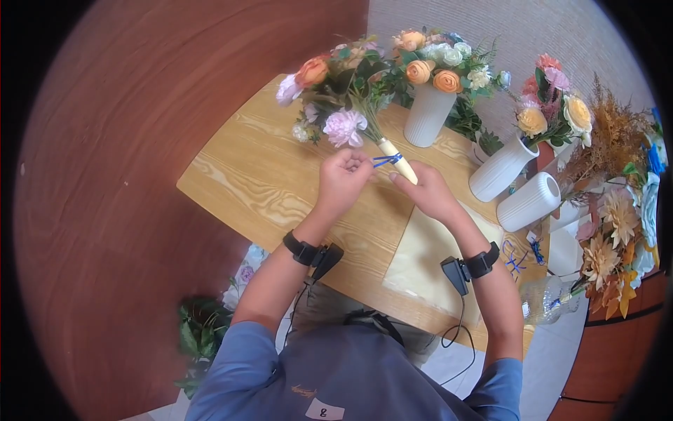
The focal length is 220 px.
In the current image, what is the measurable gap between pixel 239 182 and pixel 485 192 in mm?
666

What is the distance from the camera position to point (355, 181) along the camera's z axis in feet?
1.07

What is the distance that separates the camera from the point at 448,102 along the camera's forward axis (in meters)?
0.43

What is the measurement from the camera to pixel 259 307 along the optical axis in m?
0.31

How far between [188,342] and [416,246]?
1.00 metres

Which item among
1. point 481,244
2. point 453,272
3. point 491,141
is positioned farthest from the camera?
point 491,141

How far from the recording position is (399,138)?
1.932ft

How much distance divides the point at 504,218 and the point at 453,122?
955mm

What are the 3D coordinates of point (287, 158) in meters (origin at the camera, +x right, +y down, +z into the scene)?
(-0.155, -0.166, 0.552)

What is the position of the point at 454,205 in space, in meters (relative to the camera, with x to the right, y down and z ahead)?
(0.173, -0.024, 0.308)

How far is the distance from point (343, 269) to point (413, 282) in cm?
15.5

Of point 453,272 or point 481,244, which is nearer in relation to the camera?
point 481,244

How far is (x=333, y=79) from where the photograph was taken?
0.25 meters

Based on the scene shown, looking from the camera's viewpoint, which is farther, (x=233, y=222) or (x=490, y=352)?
(x=233, y=222)

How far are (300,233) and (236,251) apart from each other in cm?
95.3

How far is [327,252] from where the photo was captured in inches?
14.65

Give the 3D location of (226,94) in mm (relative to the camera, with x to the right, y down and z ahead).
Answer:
(-403, -429, 561)

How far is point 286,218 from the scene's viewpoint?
19.43 inches

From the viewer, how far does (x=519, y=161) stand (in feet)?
1.16

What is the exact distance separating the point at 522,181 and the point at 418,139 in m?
0.39

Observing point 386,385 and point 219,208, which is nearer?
point 386,385

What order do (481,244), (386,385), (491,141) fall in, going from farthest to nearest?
(491,141)
(481,244)
(386,385)

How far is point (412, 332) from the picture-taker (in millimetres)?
558
